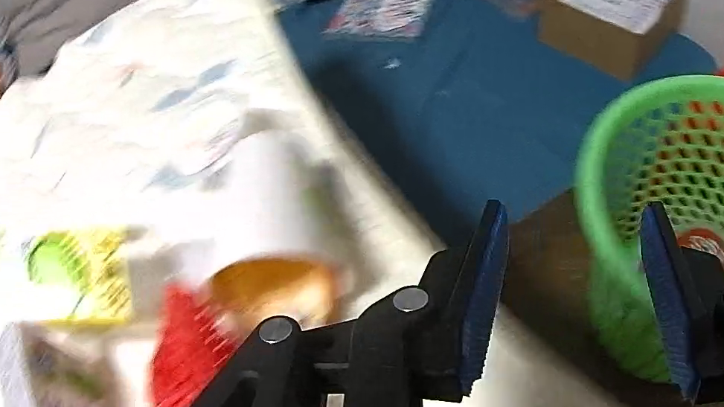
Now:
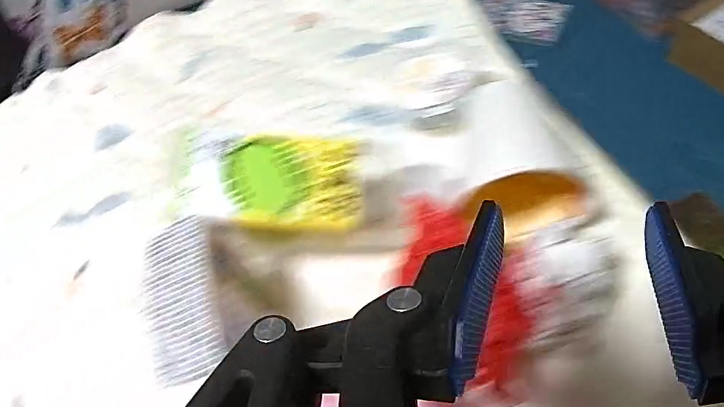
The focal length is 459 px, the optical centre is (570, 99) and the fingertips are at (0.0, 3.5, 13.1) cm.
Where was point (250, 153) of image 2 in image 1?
[42, 253]
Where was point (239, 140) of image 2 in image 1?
[34, 239]
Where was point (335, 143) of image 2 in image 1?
[103, 233]
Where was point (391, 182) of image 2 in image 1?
[163, 263]
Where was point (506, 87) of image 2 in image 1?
[266, 138]
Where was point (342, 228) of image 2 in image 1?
[122, 321]
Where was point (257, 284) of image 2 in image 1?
[85, 374]
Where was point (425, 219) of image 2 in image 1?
[165, 315]
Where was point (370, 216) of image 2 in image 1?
[140, 307]
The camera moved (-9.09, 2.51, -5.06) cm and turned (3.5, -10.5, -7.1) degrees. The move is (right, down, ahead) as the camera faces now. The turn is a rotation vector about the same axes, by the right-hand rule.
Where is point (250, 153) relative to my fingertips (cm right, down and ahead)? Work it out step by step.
Same point in image 1: (42, 253)
Lens distortion: too large to triangulate
Depth by eye ≈ 19.1 cm
Right of the camera ≈ -16.3 cm
Down from the camera ≈ 2.8 cm
From the fingertips = (right, down, depth) − fingertips = (-16.3, 2.8, 19.1) − (0.0, 3.5, 13.1) = (-16.3, -0.7, 6.0) cm
Would closing now pinch that exact spot? no
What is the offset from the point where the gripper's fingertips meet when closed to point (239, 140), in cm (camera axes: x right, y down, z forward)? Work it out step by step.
Same point in image 1: (34, 239)
Lens distortion: too large to triangulate
Depth by eye ≈ 19.3 cm
Right of the camera ≈ -17.2 cm
Down from the camera ≈ 2.1 cm
From the fingertips = (right, down, depth) − fingertips = (-17.2, 2.1, 19.3) − (0.0, 3.5, 13.1) = (-17.2, -1.4, 6.2) cm
Would closing now pinch that exact spot? no
